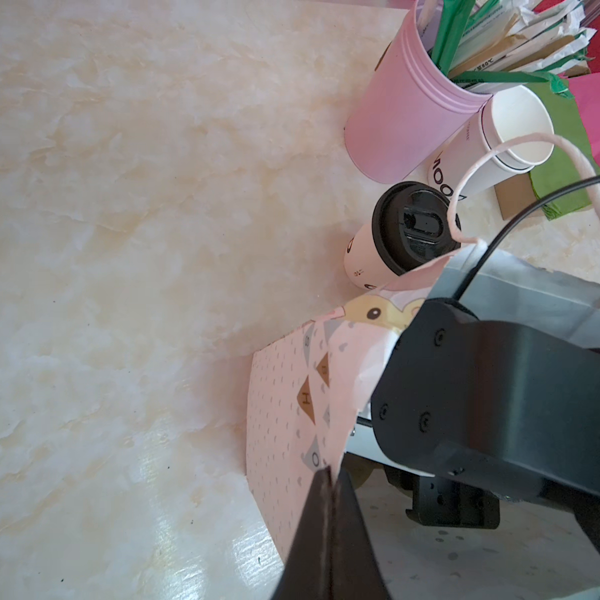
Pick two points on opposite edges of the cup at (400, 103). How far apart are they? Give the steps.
Actual size: about 9.6 cm
Edges: (374, 74), (439, 145)
Size in the image = sqrt((439 - 374)^2 + (145 - 74)^2) = 96 px
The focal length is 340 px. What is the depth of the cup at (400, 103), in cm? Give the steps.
Distance from the camera = focal length * actual size / size in the image = 340 * 9.6 / 96 = 34.0 cm
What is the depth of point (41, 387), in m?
0.280
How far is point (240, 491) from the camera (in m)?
0.318
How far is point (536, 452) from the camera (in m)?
0.084
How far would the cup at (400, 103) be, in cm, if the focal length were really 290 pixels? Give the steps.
Distance from the camera = focal length * actual size / size in the image = 290 * 9.6 / 96 = 29.0 cm
